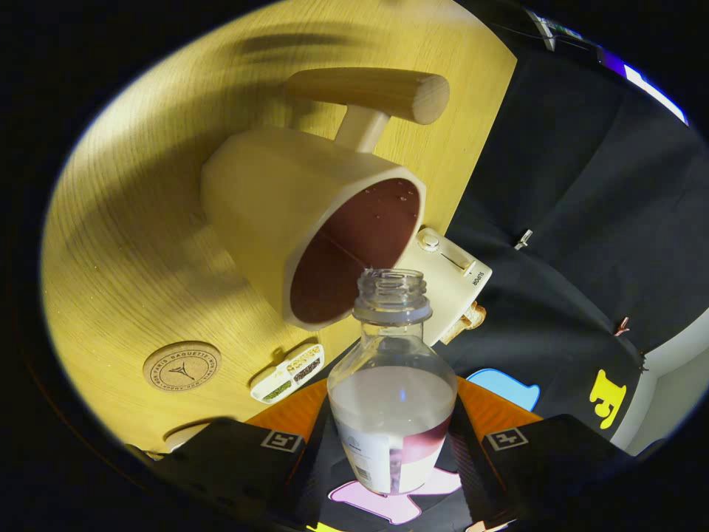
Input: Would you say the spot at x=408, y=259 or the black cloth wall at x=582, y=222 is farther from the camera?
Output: the black cloth wall at x=582, y=222
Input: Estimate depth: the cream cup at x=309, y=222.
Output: It's 5.8 cm away.
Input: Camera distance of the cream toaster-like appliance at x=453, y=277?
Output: Roughly 34.5 cm from the viewpoint.
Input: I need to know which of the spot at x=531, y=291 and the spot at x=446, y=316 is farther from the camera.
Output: That's the spot at x=531, y=291.
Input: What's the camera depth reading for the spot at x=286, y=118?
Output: The depth is 12.4 cm.
